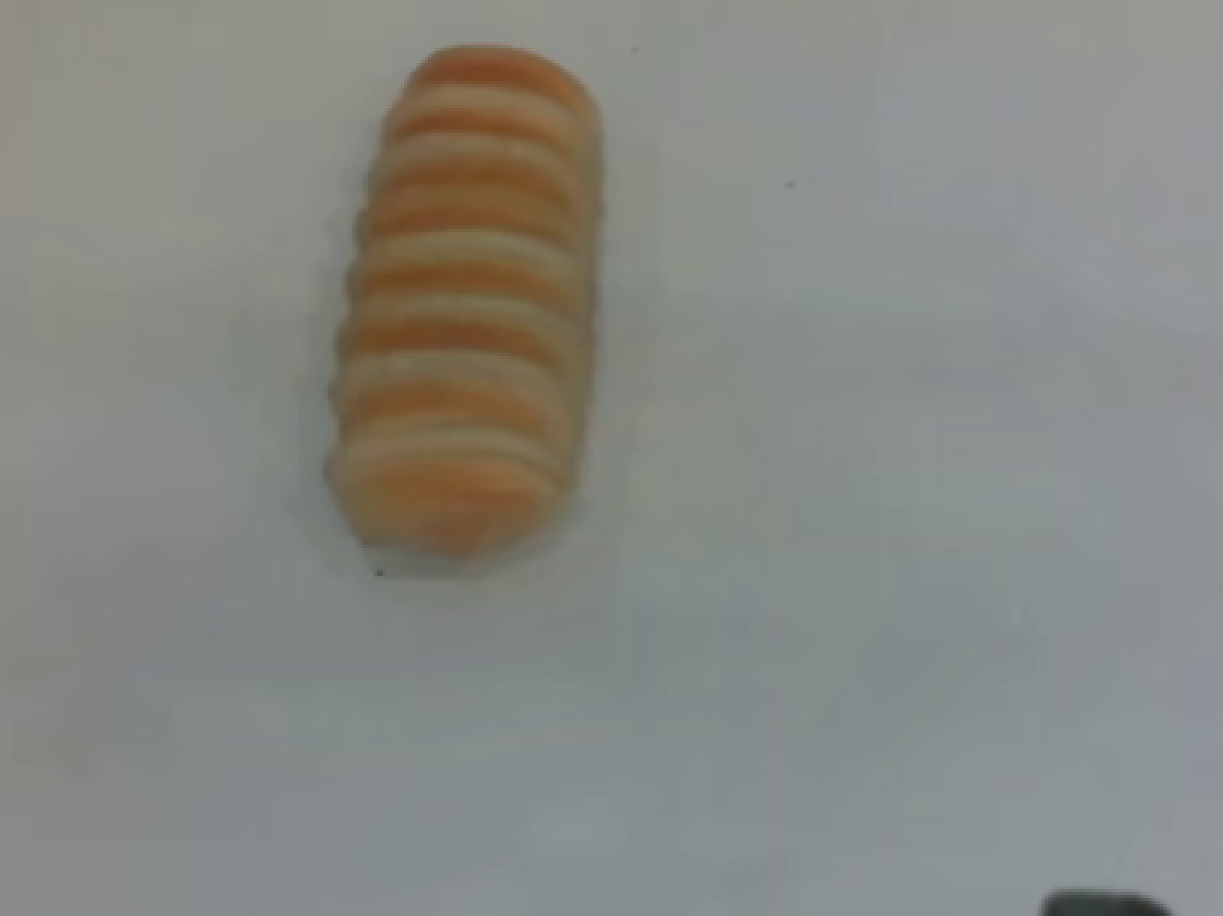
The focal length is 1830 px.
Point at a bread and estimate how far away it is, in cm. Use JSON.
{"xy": [465, 345], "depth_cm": 44.4}
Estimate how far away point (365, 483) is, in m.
0.439
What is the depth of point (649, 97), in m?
0.532
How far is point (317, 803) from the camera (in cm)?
43.6
